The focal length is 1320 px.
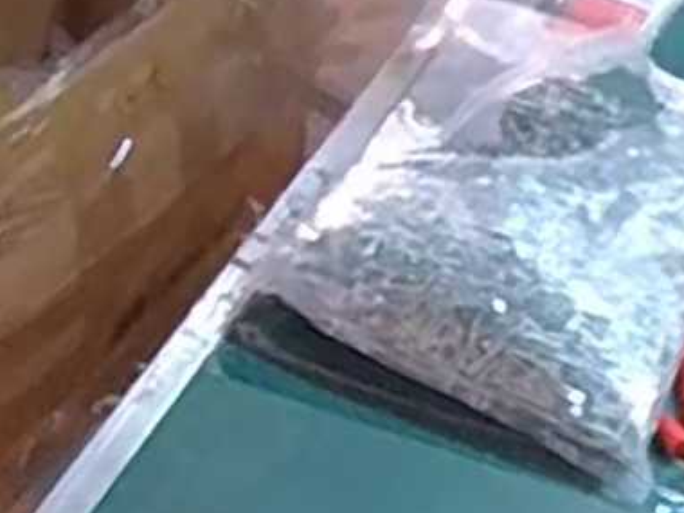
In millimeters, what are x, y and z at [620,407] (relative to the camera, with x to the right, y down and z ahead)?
(126, 69, 616)

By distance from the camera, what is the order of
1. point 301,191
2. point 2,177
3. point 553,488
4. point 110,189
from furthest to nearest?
point 110,189 > point 2,177 > point 301,191 > point 553,488

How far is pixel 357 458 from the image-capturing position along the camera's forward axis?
60.7cm

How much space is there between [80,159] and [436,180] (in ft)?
2.036

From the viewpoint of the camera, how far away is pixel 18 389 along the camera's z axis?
129.6 centimetres

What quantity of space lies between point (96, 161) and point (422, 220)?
25.47 inches

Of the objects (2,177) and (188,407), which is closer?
(188,407)

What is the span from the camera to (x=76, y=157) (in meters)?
1.213

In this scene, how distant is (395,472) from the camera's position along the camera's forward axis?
1.970 ft

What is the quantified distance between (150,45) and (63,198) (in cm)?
18.0

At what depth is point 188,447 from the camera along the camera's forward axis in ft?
1.993

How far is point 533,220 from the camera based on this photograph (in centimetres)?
65.1

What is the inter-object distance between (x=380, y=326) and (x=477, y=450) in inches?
2.90

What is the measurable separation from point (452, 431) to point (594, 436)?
6.5 cm

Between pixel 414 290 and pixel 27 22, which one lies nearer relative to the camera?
pixel 414 290

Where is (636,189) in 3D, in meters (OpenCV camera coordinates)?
(0.146, -0.033, 0.676)

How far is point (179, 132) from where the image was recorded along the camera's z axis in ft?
4.335

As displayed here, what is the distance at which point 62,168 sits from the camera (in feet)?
3.939

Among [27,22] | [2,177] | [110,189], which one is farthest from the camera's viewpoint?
[27,22]

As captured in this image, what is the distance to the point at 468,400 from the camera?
630 mm

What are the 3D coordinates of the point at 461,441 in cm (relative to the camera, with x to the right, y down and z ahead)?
(5.6, 8.7, 62.7)

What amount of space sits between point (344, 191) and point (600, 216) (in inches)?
5.28
